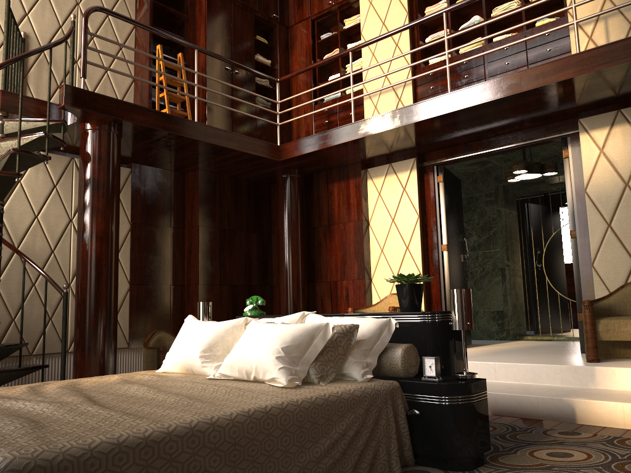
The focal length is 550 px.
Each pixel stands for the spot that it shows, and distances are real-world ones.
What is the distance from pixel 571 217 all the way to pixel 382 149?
1782 millimetres

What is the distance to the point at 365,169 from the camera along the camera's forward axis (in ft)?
18.9

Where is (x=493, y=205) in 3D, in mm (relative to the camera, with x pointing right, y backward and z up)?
(2111, -6466, 368)

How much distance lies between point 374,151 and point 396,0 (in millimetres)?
1674

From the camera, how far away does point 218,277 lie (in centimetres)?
583

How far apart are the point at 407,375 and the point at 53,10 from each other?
470 centimetres

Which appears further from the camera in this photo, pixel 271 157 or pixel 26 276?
pixel 271 157

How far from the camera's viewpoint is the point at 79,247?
417cm

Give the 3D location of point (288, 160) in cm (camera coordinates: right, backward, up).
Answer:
(-27, -556, 77)

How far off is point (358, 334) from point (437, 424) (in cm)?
52

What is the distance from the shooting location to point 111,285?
4180 mm

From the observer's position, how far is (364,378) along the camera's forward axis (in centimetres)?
234

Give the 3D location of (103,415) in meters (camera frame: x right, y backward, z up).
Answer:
(-0.64, -1.65, -0.54)

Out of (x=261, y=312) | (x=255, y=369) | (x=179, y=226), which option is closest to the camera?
(x=255, y=369)

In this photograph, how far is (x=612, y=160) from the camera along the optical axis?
4.19 metres

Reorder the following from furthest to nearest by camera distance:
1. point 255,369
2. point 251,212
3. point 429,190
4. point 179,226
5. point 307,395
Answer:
1. point 251,212
2. point 179,226
3. point 429,190
4. point 255,369
5. point 307,395

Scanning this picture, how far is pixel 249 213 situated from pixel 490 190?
2.86 metres

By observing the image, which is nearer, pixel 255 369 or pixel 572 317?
pixel 255 369

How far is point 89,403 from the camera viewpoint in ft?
6.00

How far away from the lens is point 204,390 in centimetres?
212

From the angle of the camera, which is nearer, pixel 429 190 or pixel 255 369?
pixel 255 369

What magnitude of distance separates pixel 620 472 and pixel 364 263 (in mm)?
3513

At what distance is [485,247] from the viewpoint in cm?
649
